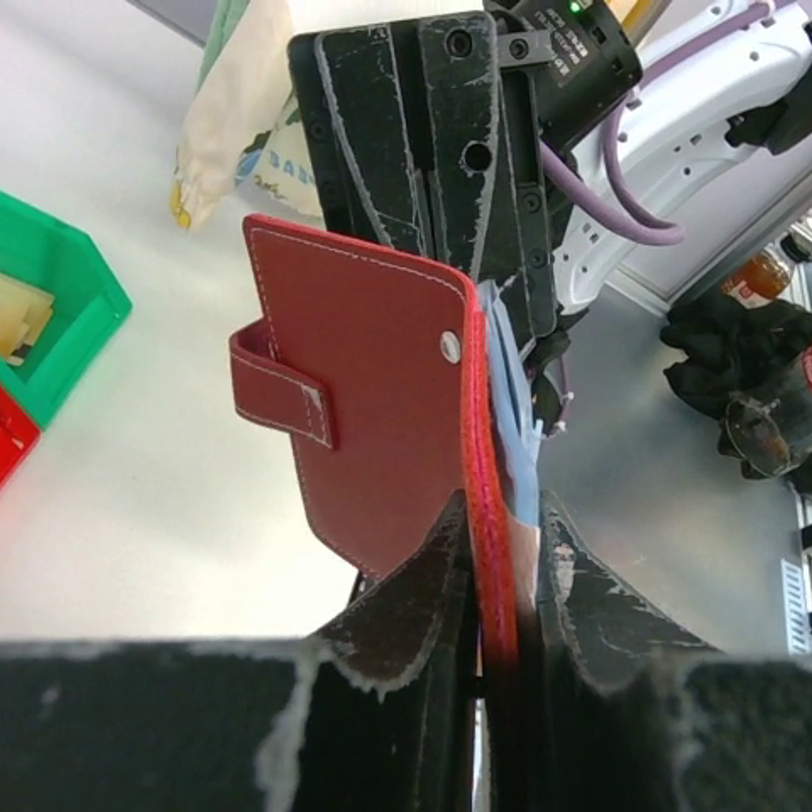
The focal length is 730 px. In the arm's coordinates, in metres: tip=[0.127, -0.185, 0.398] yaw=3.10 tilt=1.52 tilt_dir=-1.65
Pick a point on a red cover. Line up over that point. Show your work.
Red cover: pixel (361, 356)
Spot straight below the gripper: (178, 781)
Error right in the picture ≈ -0.030 m, ignoring height (the point only appears right of the landing spot because of the viewpoint)
Error up in the picture ≈ 0.037 m
Picture right, in the arm's axes = (cos(yaw), sin(yaw)) = (cos(3.10), sin(3.10)) = (-0.999, 0.042)
Picture up, in the arm's axes = (-sin(yaw), cos(yaw)) = (-0.042, -0.999)
Move = error right × picture right + error up × picture up = -0.030 × (-0.999, 0.042) + 0.037 × (-0.042, -0.999) = (0.028, -0.038) m
Target = tip + move = (0.127, -0.185) + (0.028, -0.038) = (0.155, -0.223) m
Length of the move = √(0.028² + (-0.038)²) = 0.047 m
Lined up before moving (within 0.02 m)? 0.047 ≥ 0.02, so no
